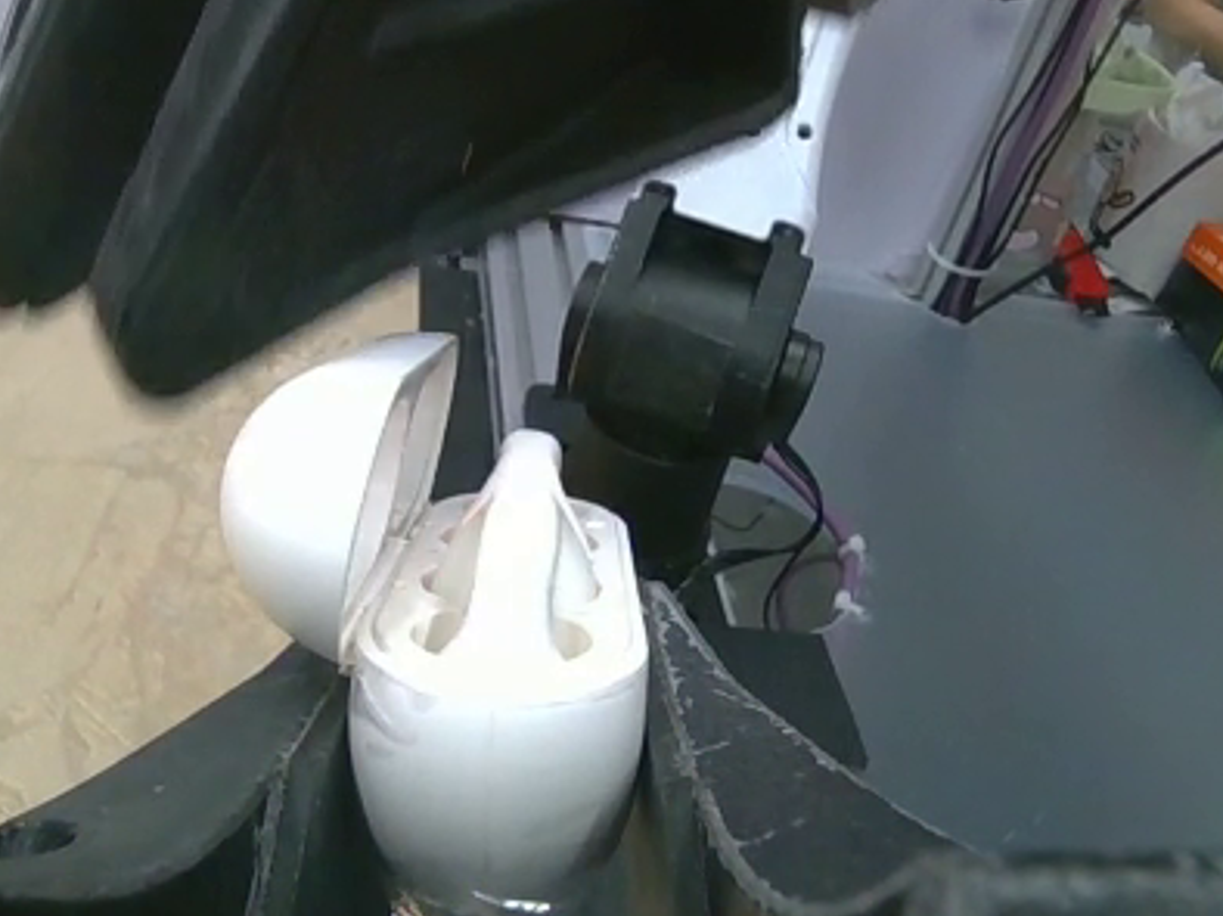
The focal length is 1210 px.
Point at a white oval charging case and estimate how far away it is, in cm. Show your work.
Position in the image: (482, 613)
Edge pixels: (337, 361), (592, 865)
Size in the image = sqrt((592 - 337)^2 + (865 - 361)^2) = 565 px
Real size ≈ 5.1 cm
Depth = focal length * real size / size in the image = 1210 * 5.1 / 565 = 10.9 cm
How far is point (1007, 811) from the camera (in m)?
0.43
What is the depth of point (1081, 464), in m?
0.65
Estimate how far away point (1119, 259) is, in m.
0.84
